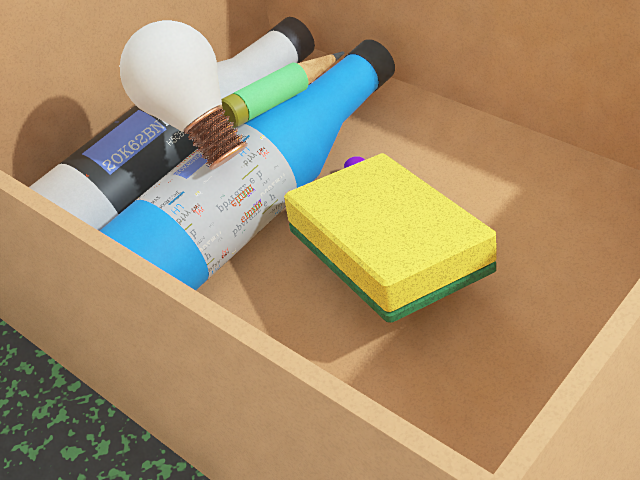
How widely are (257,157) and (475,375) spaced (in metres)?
0.171

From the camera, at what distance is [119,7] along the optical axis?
1.881ft

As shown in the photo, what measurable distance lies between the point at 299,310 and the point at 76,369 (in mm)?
124

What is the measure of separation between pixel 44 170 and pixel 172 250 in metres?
0.146

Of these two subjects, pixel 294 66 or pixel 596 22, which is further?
pixel 294 66

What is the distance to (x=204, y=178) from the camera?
0.502 m

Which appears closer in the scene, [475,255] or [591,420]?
[591,420]

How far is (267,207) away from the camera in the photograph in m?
0.520

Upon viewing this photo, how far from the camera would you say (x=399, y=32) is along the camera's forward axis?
1.956ft

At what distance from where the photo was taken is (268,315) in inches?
19.89

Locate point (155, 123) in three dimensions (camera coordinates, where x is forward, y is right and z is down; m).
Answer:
(0.544, -0.098, -0.070)

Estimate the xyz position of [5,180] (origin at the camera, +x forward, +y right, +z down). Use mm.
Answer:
(355, -123, -23)

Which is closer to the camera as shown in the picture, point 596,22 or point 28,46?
point 596,22

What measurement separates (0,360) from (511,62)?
346mm

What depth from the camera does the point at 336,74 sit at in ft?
1.867

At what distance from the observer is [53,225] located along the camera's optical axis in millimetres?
337

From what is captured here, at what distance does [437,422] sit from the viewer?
0.443m
